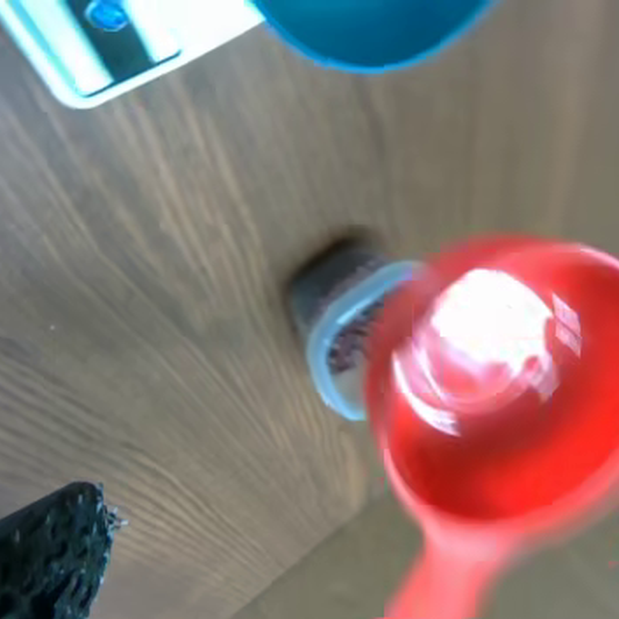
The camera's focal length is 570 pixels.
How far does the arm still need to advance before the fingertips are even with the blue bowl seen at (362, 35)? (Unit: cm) 22.2 centimetres.
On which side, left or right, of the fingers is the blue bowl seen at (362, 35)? Left.
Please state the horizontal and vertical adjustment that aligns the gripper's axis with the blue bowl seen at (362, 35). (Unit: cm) Left: 1.1 centimetres, up: 7.3 centimetres.
